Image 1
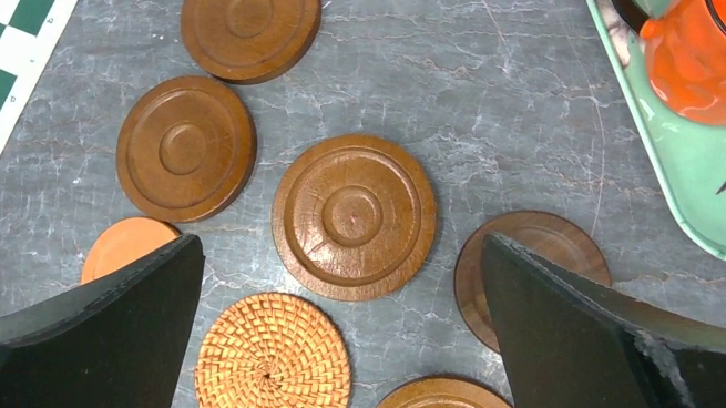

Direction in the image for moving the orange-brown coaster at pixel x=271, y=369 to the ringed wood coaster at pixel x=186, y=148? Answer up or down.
up

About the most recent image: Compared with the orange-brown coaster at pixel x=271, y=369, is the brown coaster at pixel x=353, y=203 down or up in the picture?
up

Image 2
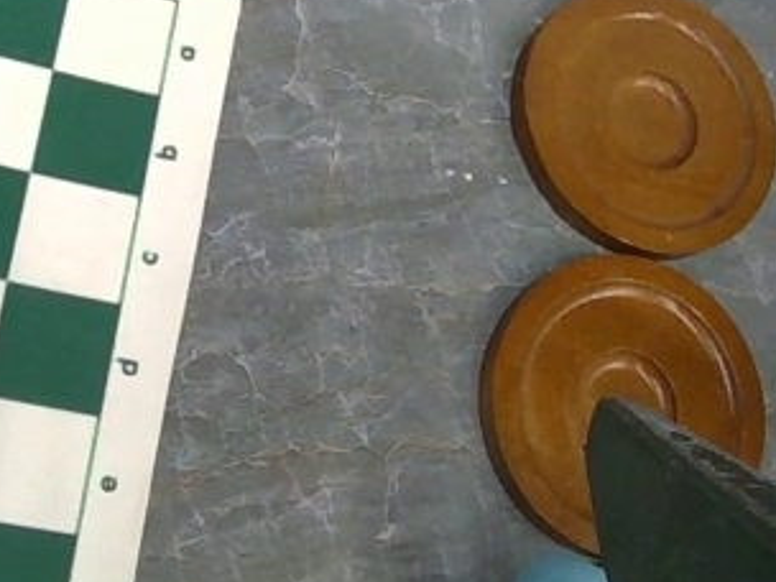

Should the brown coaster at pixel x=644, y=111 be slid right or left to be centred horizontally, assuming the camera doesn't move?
left

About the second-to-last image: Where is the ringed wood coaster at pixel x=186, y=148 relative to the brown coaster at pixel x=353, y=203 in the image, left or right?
left

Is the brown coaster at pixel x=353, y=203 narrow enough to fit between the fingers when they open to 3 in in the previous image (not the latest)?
no

